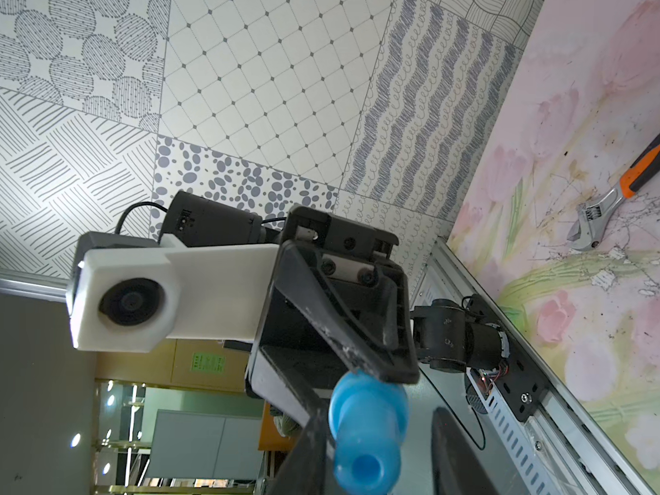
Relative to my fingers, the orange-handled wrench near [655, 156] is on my right.
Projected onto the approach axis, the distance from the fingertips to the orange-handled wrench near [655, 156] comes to 28 cm.
